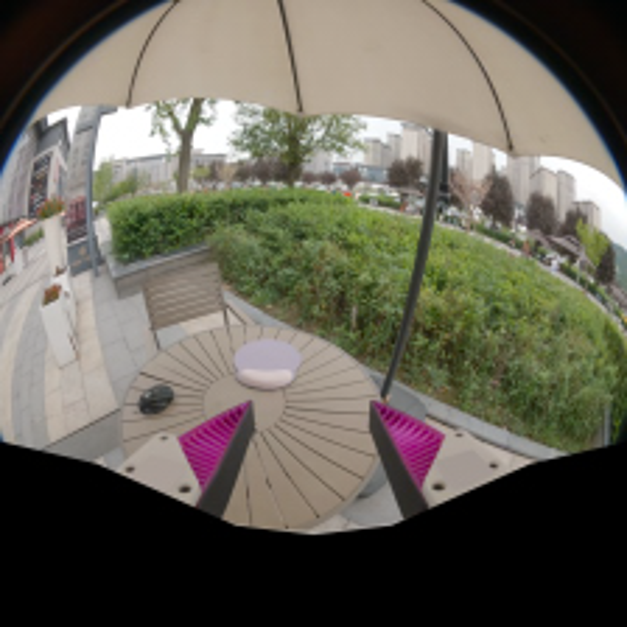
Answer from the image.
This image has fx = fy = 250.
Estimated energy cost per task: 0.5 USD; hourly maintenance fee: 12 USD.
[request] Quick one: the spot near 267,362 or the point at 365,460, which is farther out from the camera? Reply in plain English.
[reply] The spot near 267,362 is farther.
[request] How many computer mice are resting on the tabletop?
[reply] One computer mouse.
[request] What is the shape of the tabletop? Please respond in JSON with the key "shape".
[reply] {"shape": "round"}
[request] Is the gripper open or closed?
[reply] The gripper is open.
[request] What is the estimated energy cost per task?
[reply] The estimated energy cost per task is 0.5 USD.
